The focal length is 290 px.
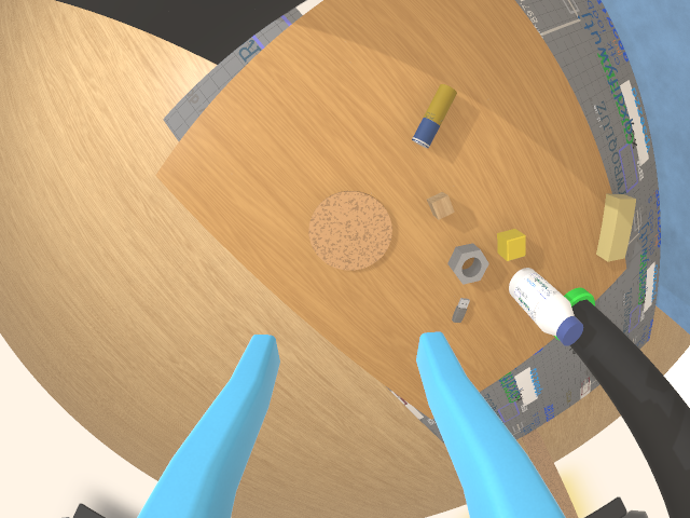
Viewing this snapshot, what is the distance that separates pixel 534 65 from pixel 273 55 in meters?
0.281

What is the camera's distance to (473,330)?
0.356m

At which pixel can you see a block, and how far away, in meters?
(511,244), 0.277 meters

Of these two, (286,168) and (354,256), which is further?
(354,256)

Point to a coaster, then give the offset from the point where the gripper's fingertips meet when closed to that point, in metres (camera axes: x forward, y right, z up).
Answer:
(350, 230), offset (0.190, 0.005, 0.064)

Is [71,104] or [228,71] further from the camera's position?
[71,104]

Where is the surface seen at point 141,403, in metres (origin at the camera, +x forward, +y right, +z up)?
(1.704, -1.651, -1.169)

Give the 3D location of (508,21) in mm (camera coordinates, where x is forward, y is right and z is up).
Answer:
(198, 178, 259)

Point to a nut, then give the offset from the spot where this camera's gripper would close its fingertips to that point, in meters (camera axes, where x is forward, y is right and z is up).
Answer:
(475, 267), offset (0.202, 0.150, 0.025)

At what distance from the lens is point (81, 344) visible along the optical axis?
1476mm

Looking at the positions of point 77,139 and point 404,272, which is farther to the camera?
point 77,139

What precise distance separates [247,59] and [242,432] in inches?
11.79

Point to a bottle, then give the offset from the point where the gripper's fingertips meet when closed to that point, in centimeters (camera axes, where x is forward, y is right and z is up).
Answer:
(546,305), offset (15.0, 21.7, -1.6)

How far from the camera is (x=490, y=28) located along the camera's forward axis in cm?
20.5

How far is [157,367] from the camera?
1.505m

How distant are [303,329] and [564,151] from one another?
50.47 inches

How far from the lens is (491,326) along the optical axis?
355 millimetres

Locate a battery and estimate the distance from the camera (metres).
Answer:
[435, 116], 0.233 metres

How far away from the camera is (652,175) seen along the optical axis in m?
0.257

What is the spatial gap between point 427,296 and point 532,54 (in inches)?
12.47

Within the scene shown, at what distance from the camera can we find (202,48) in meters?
0.489

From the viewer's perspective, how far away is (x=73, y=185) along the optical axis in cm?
101.1

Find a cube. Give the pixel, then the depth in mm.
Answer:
(440, 205), 268 mm
